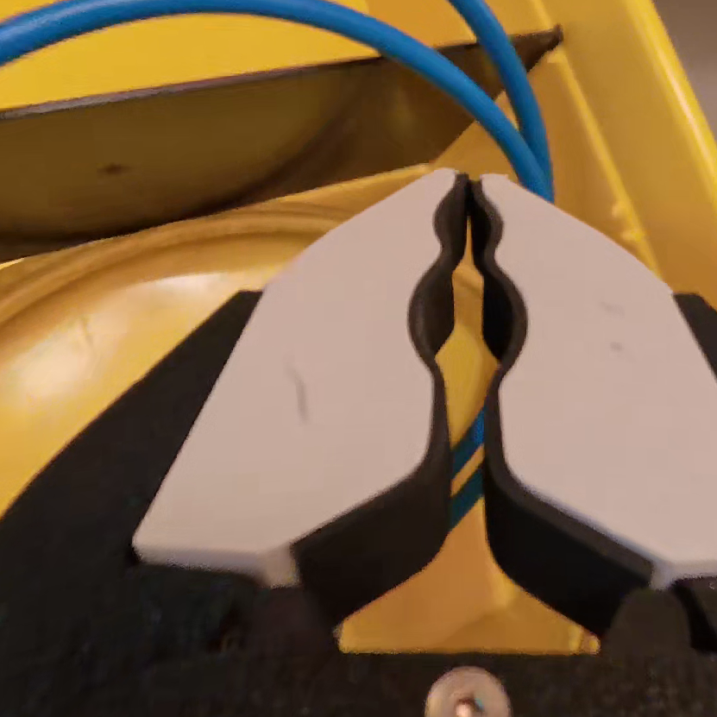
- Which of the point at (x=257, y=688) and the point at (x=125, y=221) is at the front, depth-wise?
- The point at (x=257, y=688).
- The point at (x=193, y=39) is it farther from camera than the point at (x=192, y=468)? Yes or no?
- Yes.
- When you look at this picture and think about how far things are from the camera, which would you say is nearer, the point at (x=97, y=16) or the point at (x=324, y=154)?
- The point at (x=97, y=16).
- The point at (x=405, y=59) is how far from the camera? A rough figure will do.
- 0.12 meters.
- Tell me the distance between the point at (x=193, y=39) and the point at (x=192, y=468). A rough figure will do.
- 0.18 meters.
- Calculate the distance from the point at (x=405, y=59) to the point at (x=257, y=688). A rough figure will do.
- 0.10 meters.
